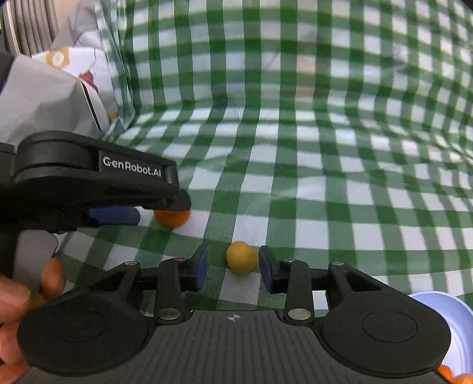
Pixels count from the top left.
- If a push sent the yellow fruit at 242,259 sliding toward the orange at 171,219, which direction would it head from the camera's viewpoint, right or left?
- Left.
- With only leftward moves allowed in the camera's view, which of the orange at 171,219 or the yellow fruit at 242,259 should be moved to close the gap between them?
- The yellow fruit.
